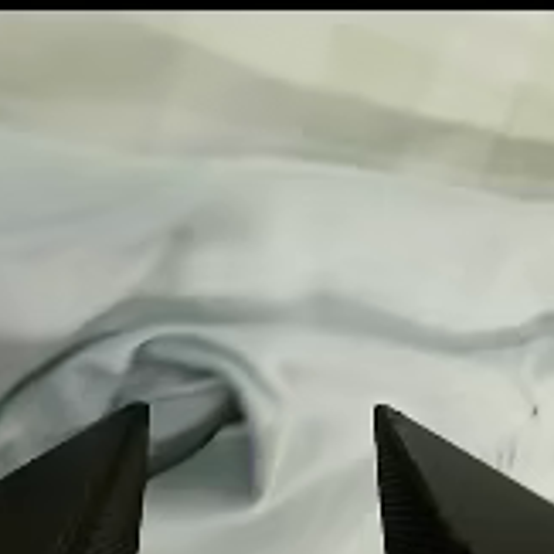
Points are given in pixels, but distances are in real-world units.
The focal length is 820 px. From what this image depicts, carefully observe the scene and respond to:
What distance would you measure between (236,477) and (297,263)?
7.6 centimetres

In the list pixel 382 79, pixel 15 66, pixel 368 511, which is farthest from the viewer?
pixel 368 511

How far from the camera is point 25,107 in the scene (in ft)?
0.543

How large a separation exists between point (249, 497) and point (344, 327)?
66 mm

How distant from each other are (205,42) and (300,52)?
2.7cm

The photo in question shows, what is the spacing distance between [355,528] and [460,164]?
0.152 metres

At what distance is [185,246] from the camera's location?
20.6cm

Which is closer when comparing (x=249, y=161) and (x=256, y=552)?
(x=249, y=161)

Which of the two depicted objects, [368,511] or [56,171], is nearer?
[56,171]

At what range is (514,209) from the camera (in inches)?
11.15

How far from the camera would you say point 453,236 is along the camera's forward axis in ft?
0.885

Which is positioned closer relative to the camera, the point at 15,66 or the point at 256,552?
the point at 15,66

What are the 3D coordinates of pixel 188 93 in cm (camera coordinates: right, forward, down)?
(-2.0, 18.6, -4.1)

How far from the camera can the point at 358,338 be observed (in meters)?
0.265

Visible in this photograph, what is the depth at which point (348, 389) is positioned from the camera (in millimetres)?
274

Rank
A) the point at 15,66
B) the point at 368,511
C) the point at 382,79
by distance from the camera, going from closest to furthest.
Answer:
the point at 15,66, the point at 382,79, the point at 368,511

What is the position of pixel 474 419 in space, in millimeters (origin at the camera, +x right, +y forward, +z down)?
(82, 336, 59)

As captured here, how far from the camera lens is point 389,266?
10.10 inches

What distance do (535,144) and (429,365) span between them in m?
0.085

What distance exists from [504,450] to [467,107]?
183 mm

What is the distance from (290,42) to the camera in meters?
0.195

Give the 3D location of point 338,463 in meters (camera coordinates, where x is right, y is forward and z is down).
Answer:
(0.022, 0.292, 0.067)

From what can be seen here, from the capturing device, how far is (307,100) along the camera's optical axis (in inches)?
8.12
